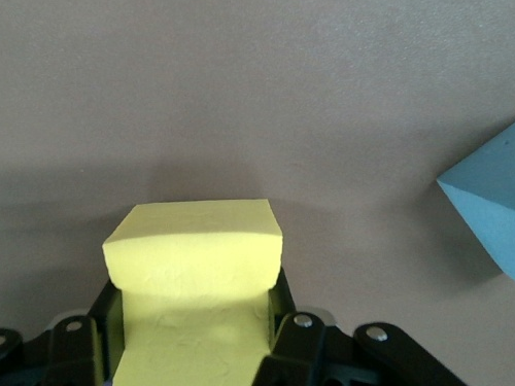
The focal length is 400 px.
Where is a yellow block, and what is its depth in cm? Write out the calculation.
Position in the image: (194, 267)
Edge pixels: (123, 292), (267, 292)
Span in the image = 267 - 123 = 144 px
Physical span ~ 4.9 cm
Depth = focal length * physical span / span in the image = 400 * 4.9 / 144 = 13.6 cm
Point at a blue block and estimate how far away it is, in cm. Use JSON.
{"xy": [501, 187], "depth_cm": 15.2}
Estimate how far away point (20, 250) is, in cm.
20.4
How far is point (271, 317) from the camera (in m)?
0.127
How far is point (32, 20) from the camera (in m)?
0.194
